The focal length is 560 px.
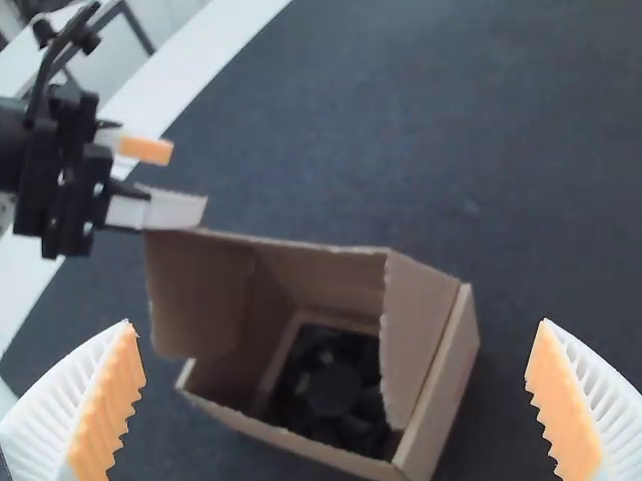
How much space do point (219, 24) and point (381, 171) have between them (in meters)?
0.553

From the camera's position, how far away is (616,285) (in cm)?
39.4

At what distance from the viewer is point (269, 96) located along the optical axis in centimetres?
70.3

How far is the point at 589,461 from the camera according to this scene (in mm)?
86

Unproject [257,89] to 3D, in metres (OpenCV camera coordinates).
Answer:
(-0.097, -0.222, 0.721)

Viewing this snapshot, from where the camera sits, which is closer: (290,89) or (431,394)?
(431,394)

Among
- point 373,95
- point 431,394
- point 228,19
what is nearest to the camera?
point 431,394

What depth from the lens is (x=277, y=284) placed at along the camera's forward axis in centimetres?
44.5

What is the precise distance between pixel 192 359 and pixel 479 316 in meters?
0.224

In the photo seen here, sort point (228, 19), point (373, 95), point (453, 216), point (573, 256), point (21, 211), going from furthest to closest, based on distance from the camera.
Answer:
point (228, 19)
point (373, 95)
point (453, 216)
point (573, 256)
point (21, 211)

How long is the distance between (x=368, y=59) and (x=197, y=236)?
0.427 metres

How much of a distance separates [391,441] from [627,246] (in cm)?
25.6

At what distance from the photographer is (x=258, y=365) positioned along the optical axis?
0.443 metres

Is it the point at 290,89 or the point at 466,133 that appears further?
the point at 290,89

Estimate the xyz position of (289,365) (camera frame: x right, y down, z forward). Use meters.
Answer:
(-0.032, 0.091, 0.441)

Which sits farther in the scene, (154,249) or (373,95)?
(373,95)

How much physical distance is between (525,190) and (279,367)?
0.271 meters

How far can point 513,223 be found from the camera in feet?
1.522

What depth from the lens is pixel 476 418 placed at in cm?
37.4

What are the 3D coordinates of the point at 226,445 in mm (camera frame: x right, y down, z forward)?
(-84, 159, 425)

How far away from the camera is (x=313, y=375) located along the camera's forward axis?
0.418 meters

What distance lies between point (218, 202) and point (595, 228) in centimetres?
39.7

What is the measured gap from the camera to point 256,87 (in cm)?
72.6
